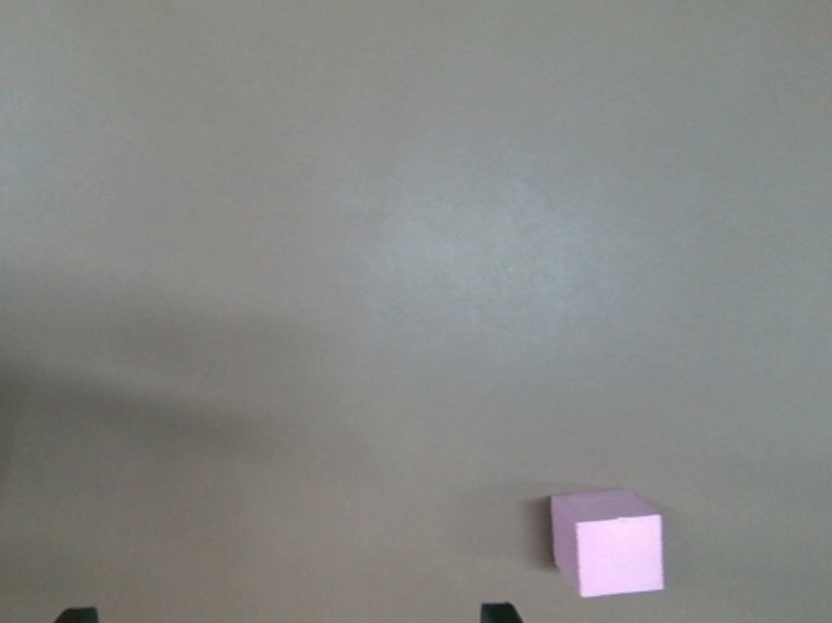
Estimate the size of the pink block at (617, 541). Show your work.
True span ~ 7.6 cm
Edges: (556, 547), (662, 538)
Span in pixels = sqrt((662 - 556)**2 + (547 - 538)**2) = 106 px
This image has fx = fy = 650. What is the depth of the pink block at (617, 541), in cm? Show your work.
Distance from the camera = focal length * true span / span in pixels = 650 * 7.6 / 106 = 46.6 cm
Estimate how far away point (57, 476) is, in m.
0.518
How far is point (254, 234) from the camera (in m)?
0.488
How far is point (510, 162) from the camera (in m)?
0.479
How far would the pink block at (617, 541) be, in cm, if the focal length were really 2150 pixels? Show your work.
Distance from the camera = focal length * true span / span in pixels = 2150 * 7.6 / 106 = 154.2 cm
